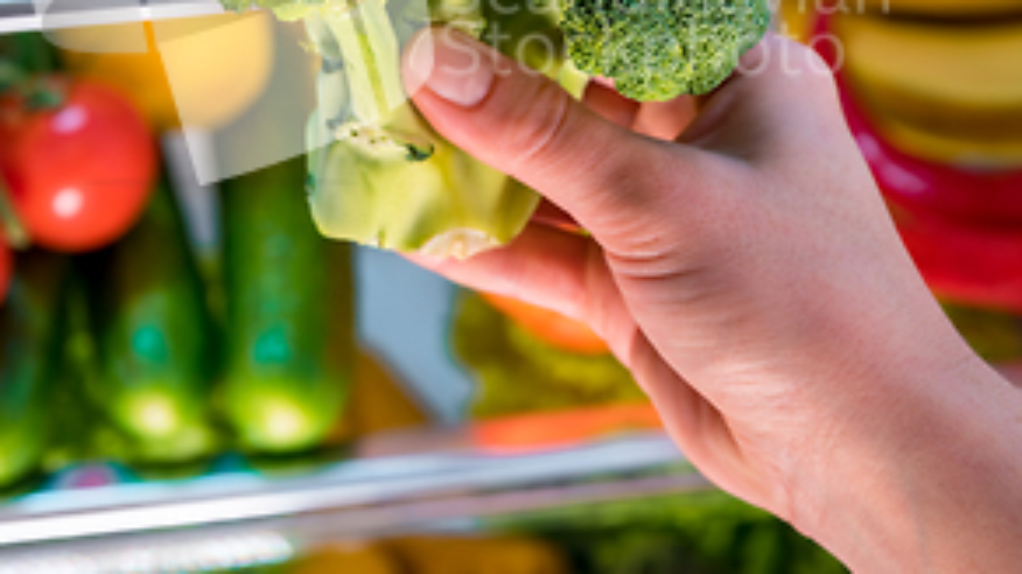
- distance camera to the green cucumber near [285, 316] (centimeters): 73
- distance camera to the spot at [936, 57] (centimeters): 74
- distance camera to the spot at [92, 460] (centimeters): 71
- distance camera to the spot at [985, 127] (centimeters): 74
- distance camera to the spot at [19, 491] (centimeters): 70
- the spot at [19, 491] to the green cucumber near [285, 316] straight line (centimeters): 9
